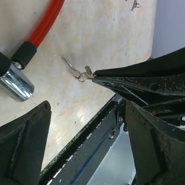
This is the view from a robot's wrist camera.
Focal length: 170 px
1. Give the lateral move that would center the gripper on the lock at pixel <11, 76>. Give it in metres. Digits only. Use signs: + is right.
-0.067
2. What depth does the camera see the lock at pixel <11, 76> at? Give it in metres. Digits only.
0.148
